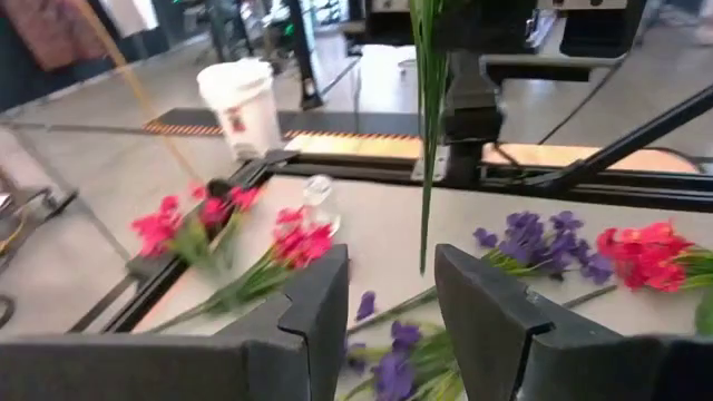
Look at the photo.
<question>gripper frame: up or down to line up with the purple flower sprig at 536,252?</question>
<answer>Move down.</answer>
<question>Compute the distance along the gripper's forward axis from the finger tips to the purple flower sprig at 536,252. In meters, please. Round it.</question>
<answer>0.29 m from the fingertips.</answer>
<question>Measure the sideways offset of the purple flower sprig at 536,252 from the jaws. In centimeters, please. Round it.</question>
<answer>Just about 20 cm right.</answer>
